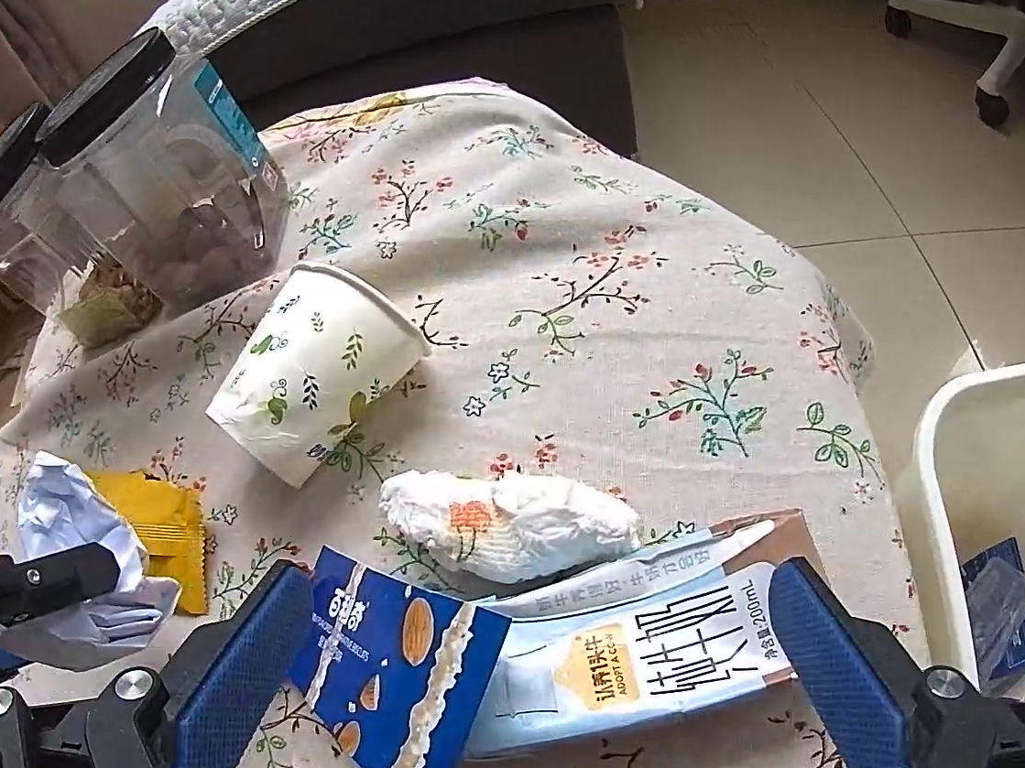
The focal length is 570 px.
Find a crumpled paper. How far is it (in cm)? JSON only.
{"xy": [61, 508], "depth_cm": 15.6}
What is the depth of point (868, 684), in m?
0.069
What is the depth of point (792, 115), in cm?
66.6
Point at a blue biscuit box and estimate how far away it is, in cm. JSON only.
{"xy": [398, 683], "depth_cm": 13.2}
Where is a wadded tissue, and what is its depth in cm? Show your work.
Position in the image: (517, 523)
Edge pixels: (388, 527), (640, 530)
Size in pixels = √((640 − 388)² + (530 − 527)²) = 252 px
Actual size ≈ 8.4 cm
Distance = focal length × actual size / size in pixels = 570 × 8.4 / 252 = 19.0 cm
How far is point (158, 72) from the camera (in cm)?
19.2
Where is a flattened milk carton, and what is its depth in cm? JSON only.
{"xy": [654, 646], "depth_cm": 15.3}
